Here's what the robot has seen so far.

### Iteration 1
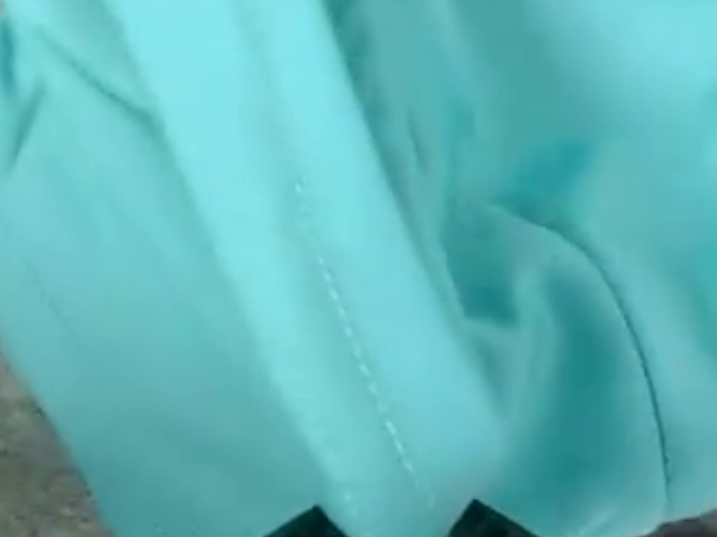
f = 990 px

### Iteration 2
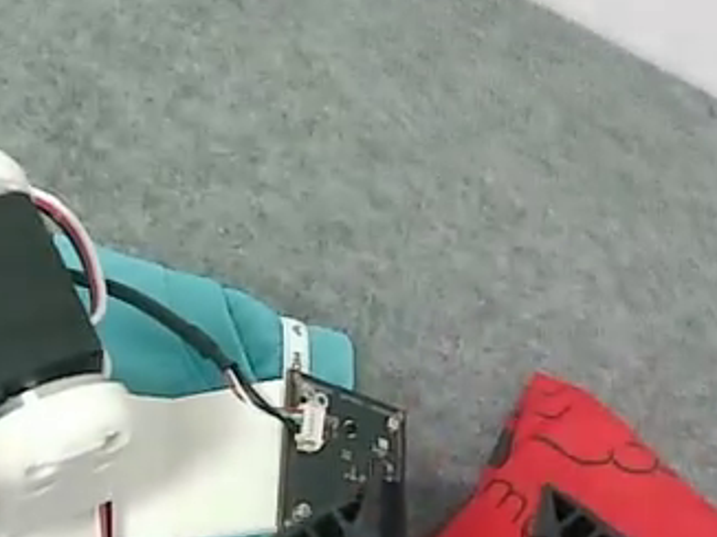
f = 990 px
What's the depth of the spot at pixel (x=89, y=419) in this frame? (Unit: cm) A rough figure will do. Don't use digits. Sixteen centimetres.
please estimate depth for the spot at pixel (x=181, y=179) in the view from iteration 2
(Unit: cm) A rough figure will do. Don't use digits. Forty-two centimetres.
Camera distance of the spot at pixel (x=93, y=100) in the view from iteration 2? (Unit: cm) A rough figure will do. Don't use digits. Forty-two centimetres.
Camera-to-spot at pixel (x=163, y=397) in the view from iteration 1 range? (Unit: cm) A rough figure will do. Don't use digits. Twenty-one centimetres.
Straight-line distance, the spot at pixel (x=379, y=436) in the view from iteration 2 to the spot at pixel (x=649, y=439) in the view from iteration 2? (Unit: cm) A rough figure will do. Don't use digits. Twenty-five centimetres.
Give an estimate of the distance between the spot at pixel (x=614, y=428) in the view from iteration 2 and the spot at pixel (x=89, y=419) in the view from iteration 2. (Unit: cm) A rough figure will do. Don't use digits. Thirty-one centimetres.
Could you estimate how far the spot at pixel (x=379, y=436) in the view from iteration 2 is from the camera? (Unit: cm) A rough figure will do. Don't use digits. Twenty-four centimetres.
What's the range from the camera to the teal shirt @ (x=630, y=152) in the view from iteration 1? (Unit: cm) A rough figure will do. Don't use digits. Seventeen centimetres.
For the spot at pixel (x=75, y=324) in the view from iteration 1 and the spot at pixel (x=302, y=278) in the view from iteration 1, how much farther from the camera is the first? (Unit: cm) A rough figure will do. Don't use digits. Eight centimetres.
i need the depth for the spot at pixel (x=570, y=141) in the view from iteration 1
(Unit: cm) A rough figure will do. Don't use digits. Seventeen centimetres.
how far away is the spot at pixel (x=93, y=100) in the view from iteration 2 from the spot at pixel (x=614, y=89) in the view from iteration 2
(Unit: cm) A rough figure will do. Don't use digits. Twenty-nine centimetres.
